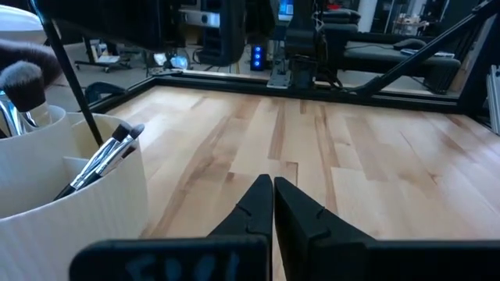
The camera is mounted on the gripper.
### What's the sideways correction so the jaws line up with the organiser @ (49, 229)?
(A) left: 12.2cm (B) right: 12.2cm
A

### Is the gap between the fingertips and the dark-handled makeup brush @ (21, 78) smaller than 20cm?
(A) Yes (B) No
A

### Is the large dark fluffy brush @ (16, 51) sitting left or right of the fingertips?
(A) right (B) left
B

### Would the gripper still be short of the large dark fluffy brush @ (16, 51) after advancing 20cm in the direction it points?
(A) Yes (B) No
B

